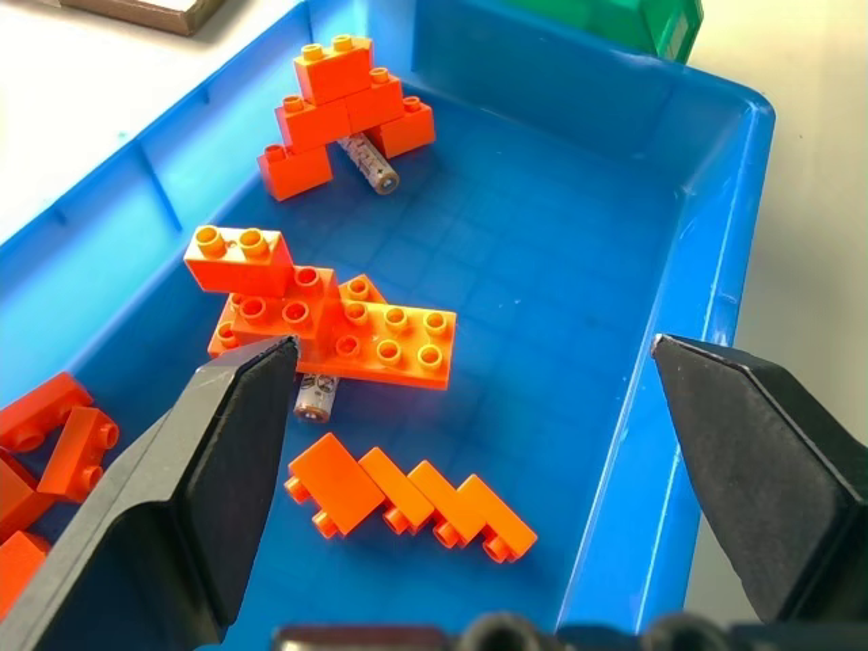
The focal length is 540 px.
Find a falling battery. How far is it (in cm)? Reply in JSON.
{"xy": [384, 179], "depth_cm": 24.4}
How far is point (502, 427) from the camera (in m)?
0.201
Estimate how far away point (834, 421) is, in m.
0.066
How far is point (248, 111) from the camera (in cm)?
23.1
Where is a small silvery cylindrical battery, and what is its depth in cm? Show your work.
Location: (318, 389)
Opposite edges: (310, 420), (321, 375)
Size in pixels = sqrt((321 - 310)**2 + (420 - 375)**2) = 46 px
True size ~ 1.6 cm
Depth = focal length * true size / size in pixels = 540 * 1.6 / 46 = 18.8 cm
